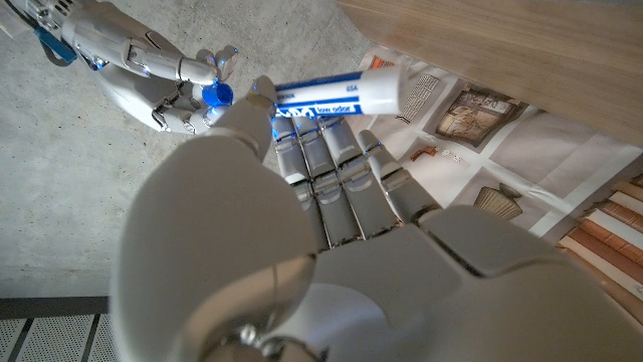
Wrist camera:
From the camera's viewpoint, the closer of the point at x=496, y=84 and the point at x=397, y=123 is the point at x=496, y=84.
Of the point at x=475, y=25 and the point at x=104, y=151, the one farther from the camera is the point at x=104, y=151.
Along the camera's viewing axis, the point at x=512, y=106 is 463 mm out.
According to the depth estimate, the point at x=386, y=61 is 763 mm from the camera.
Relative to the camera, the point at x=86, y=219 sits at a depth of 800 mm.
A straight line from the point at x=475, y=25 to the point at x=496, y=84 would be 161 mm long.
